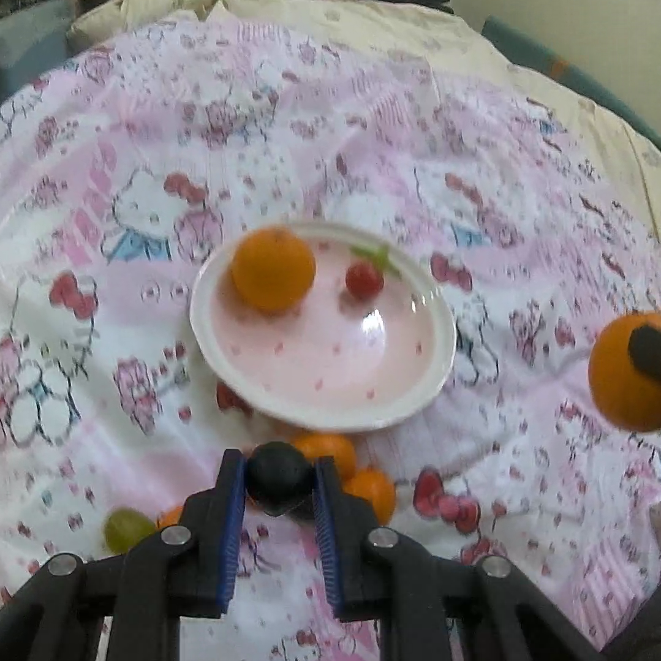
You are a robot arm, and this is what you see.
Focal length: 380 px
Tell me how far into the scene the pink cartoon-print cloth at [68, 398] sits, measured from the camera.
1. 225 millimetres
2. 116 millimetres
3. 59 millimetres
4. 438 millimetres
1

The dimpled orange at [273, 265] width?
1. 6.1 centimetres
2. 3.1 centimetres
1

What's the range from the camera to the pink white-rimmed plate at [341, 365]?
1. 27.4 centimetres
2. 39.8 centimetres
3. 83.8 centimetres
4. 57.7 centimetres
1

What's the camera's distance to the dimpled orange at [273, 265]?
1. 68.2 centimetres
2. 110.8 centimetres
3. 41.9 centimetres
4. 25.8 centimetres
4

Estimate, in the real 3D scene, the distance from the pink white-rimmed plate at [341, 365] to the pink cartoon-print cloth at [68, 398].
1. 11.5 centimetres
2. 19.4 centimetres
2

